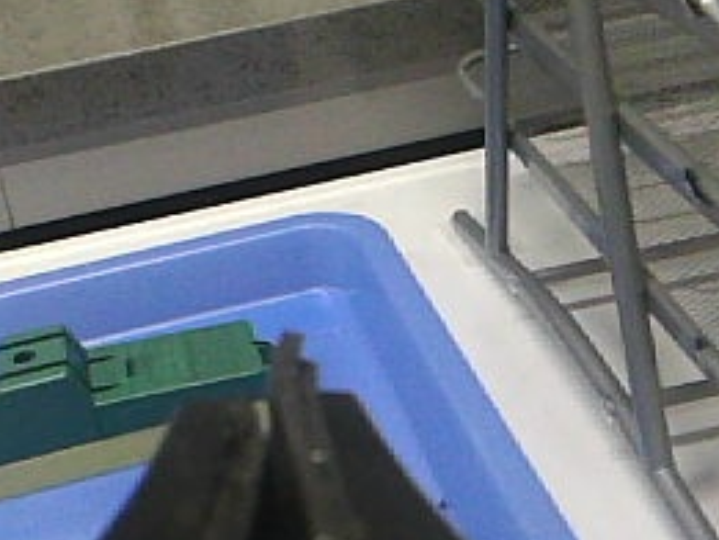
(1) What distance separates point (447,9) from the camera? (Unit: centimeters) Round it.
Solution: ~70 centimetres
(2) distance from camera to point (61,188)? (Unit: centimeters) Round it.
Solution: ~70 centimetres
(3) Depth reading at point (717,331)? (Unit: centimeters) Round it.
Solution: ~53 centimetres
(4) Say the depth of point (188,1). (Unit: centimeters) Round it.
Solution: ~75 centimetres
(5) What distance is there between point (48,194) and point (450,243)? (Unit: centimeters) Round it.
Solution: ~22 centimetres
(6) How far away from the viewer does point (450,243) sit? (Unit: centimeters) Round it.
Solution: ~66 centimetres
